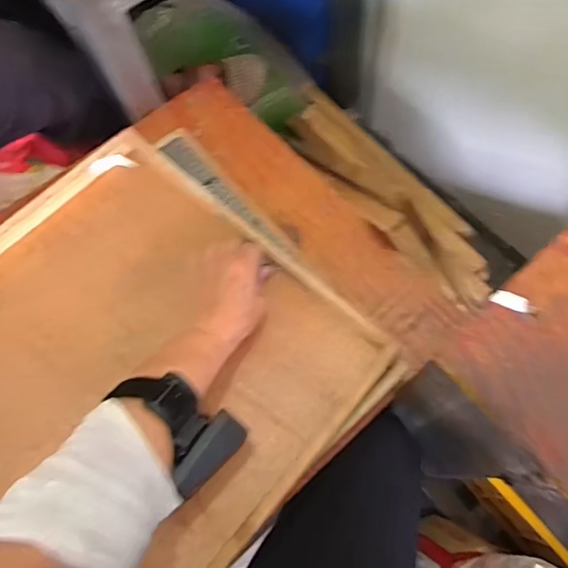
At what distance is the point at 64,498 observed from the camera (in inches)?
12.95

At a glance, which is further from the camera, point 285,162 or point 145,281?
point 285,162

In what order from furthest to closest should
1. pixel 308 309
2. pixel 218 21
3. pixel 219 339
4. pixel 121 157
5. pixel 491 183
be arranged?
1. pixel 218 21
2. pixel 491 183
3. pixel 121 157
4. pixel 308 309
5. pixel 219 339

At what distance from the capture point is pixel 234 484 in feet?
1.517

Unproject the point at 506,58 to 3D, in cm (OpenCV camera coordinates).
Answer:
(35.7, -36.1, 73.0)

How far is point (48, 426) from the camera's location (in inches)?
19.58

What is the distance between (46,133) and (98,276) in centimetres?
31.0

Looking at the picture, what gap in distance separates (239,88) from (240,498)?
689 mm

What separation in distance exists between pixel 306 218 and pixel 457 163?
426 mm

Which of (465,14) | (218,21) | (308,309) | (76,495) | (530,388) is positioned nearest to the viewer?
(530,388)

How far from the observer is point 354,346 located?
46.6 cm

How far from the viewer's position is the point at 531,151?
767 mm

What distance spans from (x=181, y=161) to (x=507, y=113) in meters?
0.543

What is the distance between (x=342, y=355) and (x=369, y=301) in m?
0.130

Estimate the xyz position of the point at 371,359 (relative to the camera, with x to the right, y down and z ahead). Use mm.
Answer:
(84, 66, 462)

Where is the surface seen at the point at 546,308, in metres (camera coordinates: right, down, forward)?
(0.175, 0.015, 0.318)

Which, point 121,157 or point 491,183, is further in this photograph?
point 491,183

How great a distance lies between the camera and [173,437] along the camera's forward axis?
0.403 m

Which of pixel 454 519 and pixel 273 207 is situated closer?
pixel 273 207

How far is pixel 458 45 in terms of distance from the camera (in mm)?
774

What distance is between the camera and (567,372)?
299 millimetres

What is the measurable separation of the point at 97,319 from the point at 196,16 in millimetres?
814

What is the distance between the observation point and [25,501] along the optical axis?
0.329 m
